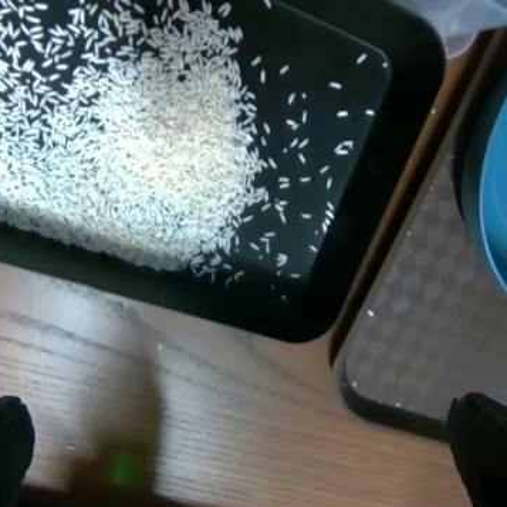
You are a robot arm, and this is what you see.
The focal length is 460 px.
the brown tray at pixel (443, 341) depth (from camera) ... 336 millimetres
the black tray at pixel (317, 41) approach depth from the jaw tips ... 218 millimetres
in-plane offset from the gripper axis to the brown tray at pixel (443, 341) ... right 151 millimetres / down 131 millimetres
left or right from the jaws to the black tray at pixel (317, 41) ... right
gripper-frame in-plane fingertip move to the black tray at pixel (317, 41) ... right 45 millimetres / up 67 millimetres
